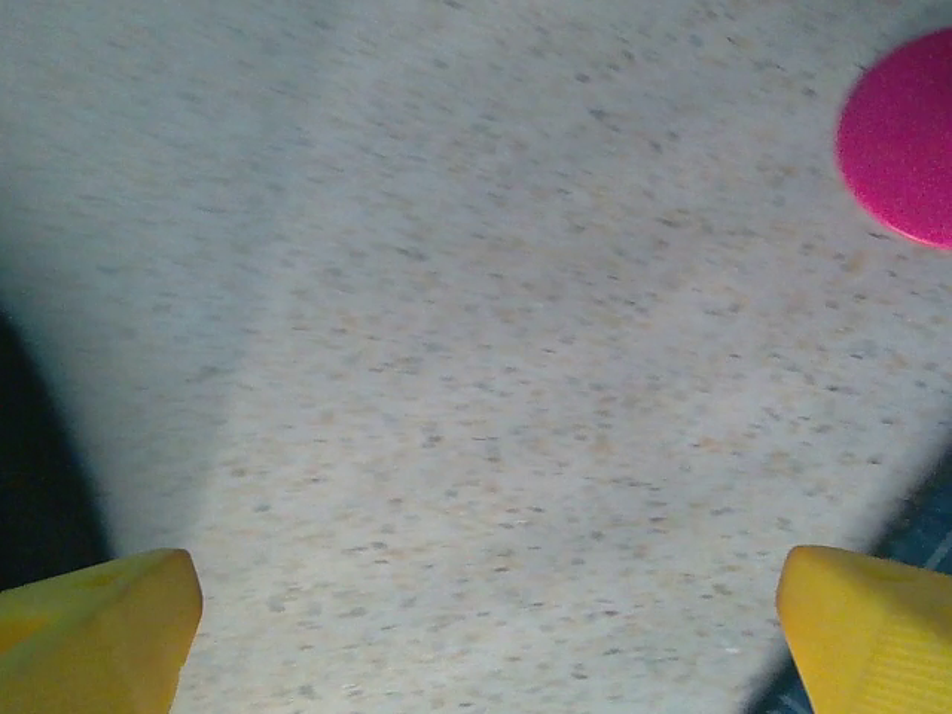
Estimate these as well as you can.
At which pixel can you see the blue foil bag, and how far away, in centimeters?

can't see any blue foil bag

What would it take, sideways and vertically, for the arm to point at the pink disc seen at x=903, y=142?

right: 13.4 centimeters, up: 5.4 centimeters

